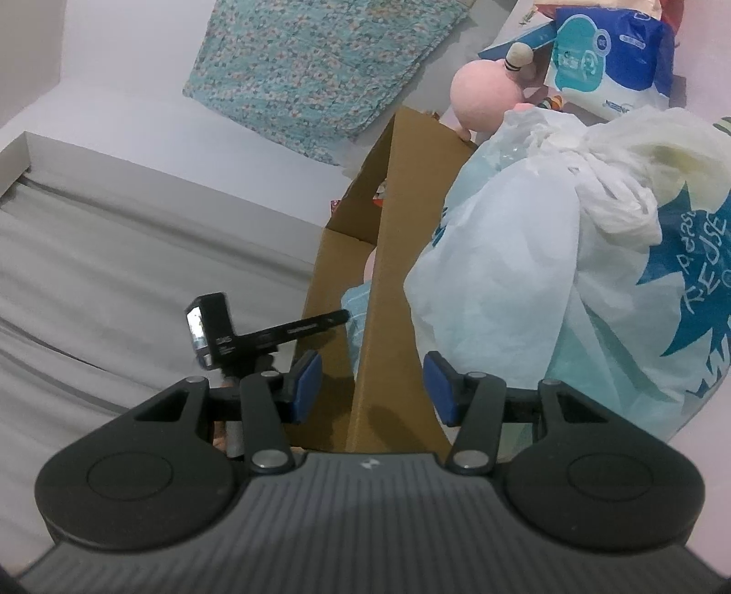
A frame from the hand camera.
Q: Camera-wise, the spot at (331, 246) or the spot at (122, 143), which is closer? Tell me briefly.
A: Pretty sure it's the spot at (331, 246).
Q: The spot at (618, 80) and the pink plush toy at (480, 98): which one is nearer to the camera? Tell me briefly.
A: The spot at (618, 80), by the look of it.
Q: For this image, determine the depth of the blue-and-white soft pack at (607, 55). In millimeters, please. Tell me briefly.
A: That's 146 mm.
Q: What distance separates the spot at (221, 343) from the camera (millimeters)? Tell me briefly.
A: Its depth is about 303 mm.
